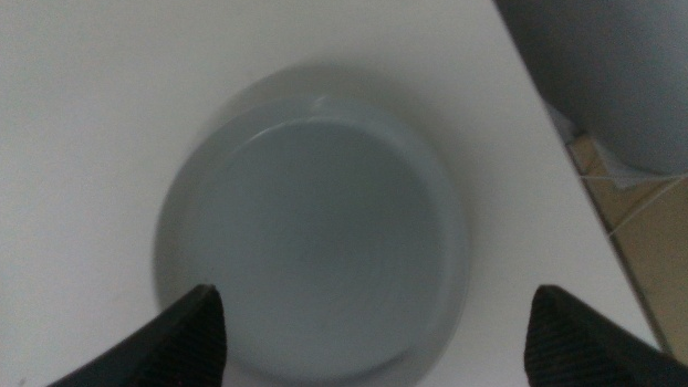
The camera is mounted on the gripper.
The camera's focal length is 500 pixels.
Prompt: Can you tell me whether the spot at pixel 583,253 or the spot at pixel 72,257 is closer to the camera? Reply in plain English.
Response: Out of the spot at pixel 583,253 and the spot at pixel 72,257, closest to the camera is the spot at pixel 583,253.

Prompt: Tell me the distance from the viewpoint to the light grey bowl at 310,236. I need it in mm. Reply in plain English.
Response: Looking through the camera, the light grey bowl at 310,236 is about 298 mm away.

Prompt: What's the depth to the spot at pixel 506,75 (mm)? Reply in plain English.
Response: The distance between the lens and the spot at pixel 506,75 is 287 mm.

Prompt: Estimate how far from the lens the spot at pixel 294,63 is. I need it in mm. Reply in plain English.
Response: The spot at pixel 294,63 sits 311 mm from the camera.

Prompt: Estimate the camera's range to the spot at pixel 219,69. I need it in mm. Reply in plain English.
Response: The spot at pixel 219,69 is at a depth of 322 mm.

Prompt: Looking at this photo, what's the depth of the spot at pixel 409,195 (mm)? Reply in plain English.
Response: Looking through the camera, the spot at pixel 409,195 is about 289 mm away.

